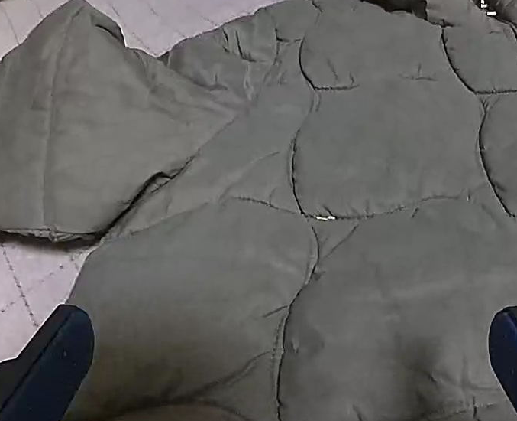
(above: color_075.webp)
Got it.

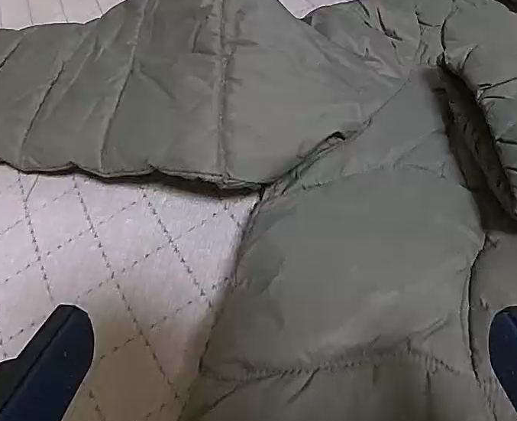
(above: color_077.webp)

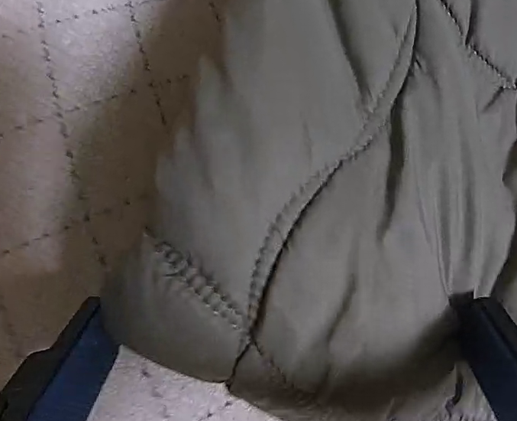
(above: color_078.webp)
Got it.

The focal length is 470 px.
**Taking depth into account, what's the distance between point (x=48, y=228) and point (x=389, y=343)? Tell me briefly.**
Around 10.4 cm.

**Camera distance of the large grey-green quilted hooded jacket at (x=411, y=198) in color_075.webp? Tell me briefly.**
I'd estimate 20.5 cm.

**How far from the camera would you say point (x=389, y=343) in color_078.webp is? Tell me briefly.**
It's about 9.5 cm away.

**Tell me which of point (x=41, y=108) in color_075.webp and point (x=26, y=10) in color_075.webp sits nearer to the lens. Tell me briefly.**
Point (x=41, y=108) in color_075.webp, by the look of it.

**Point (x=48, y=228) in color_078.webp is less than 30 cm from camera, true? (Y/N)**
Y

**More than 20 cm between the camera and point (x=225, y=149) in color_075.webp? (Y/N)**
Y

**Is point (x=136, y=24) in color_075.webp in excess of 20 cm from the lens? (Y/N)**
Y

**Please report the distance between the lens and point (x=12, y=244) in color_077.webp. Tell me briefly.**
It's roughly 24.7 cm from the lens.

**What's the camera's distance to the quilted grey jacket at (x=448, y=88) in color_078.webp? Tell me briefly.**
10.3 cm from the camera.

